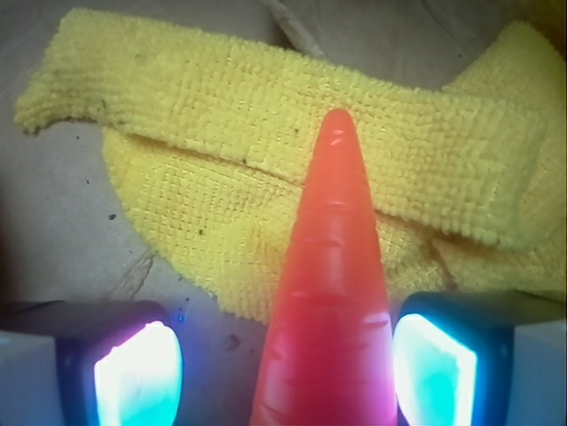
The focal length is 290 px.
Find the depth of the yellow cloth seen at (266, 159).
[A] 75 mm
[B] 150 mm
[A] 75 mm
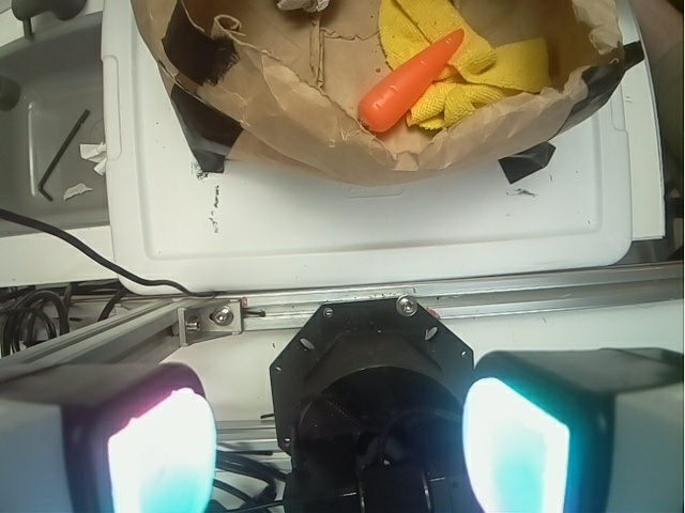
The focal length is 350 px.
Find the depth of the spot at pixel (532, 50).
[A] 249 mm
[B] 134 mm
[A] 249 mm
